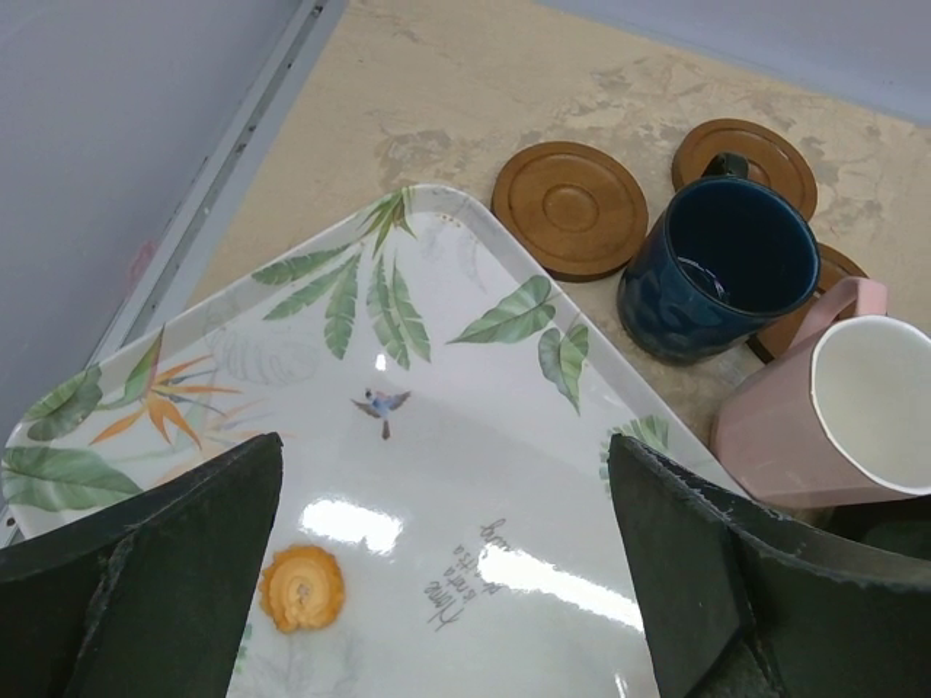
<question>To bring the leaf-patterned tray at x=444, y=400 to the pinkish-white cup, should the robot move it toward the left or the right side of the image?</question>
<answer>right</answer>
<question>Hey, if I nudge the gripper 20 centimetres forward, are the fingertips going to end up short of the leaf-patterned tray at x=444, y=400?</question>
<answer>no</answer>
